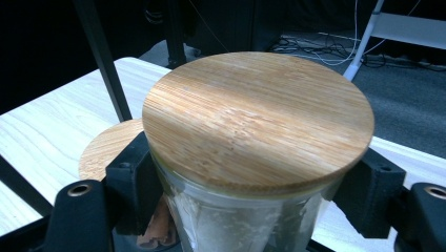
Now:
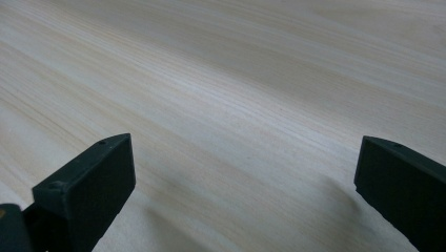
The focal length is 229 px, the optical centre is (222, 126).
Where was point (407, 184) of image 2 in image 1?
on the gripper
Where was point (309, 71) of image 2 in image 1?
out of view
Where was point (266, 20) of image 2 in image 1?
out of view
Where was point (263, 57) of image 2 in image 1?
out of view
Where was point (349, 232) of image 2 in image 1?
out of view
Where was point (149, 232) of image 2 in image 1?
out of view
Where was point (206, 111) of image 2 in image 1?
out of view
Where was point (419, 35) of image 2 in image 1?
out of view
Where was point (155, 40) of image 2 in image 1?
out of view
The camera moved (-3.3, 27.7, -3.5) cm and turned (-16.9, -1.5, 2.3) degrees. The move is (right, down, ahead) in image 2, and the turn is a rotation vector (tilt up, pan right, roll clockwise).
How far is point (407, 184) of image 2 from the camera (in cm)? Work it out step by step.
Match in image 1: it moves with the camera, so can't triangulate
Estimated depth: about 6.8 cm
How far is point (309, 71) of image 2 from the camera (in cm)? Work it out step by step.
Match in image 1: out of view, so can't triangulate
Estimated depth: about 14.2 cm
